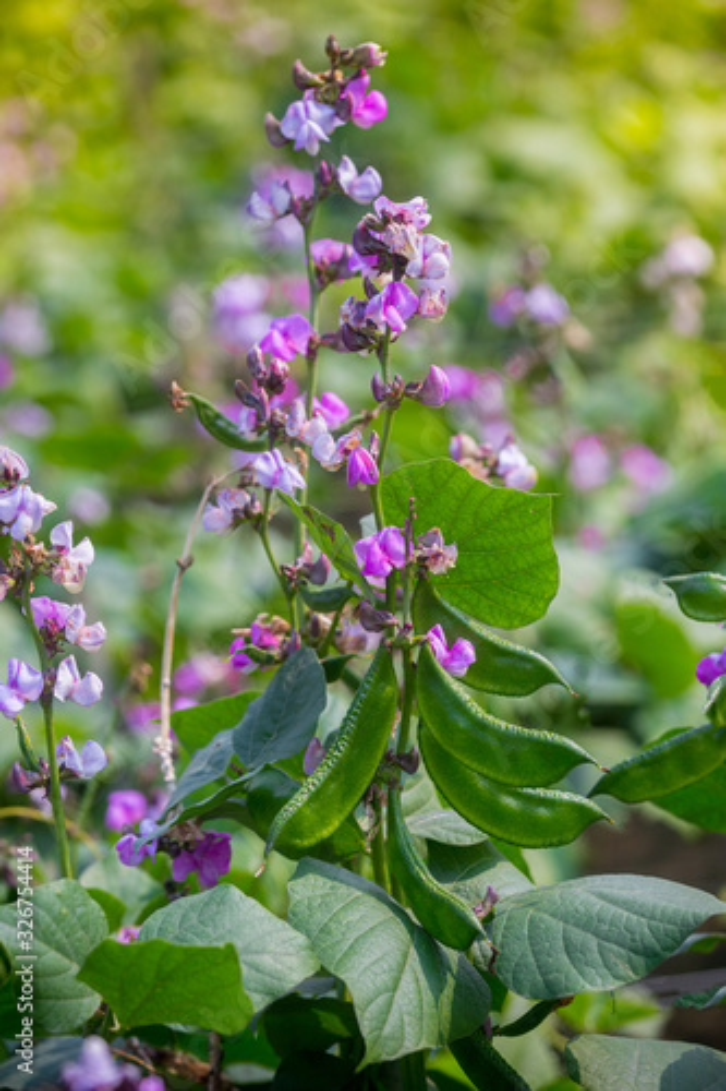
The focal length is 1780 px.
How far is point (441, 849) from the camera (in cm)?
62.9
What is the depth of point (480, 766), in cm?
57.5
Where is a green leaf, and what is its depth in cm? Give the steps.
Location: (594, 932)
Edge pixels: (500, 954), (722, 902)
Span in the image = sqrt((722 - 500)^2 + (954 - 902)^2) = 228 px
Physical span: about 7.2 cm
Distance from the camera = focal length * physical span / span in the image = 1780 * 7.2 / 228 = 56.2 cm
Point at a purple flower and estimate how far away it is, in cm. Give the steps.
Location: (70, 557)
Edge pixels: (66, 522), (75, 592)
Span in the image = sqrt((75 - 66)^2 + (592 - 522)^2) = 71 px
Physical span: about 2.4 cm
Distance from the camera = focal length * physical span / span in the image = 1780 * 2.4 / 71 = 60.2 cm
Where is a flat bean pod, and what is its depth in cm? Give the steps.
Location: (343, 764)
Edge pixels: (291, 854), (391, 660)
Span in the image = sqrt((391 - 291)^2 + (854 - 660)^2) = 218 px
Physical span: about 7.0 cm
Distance from the camera = focal length * physical span / span in the image = 1780 * 7.0 / 218 = 57.2 cm
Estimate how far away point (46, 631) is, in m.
0.603
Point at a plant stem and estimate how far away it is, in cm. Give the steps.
Location: (49, 736)
Edge pixels: (27, 570), (68, 878)
Span in the image = sqrt((68 - 27)^2 + (878 - 570)^2) = 311 px
Physical span: about 10.6 cm
Distance from the camera = focal length * physical span / span in the image = 1780 * 10.6 / 311 = 60.7 cm
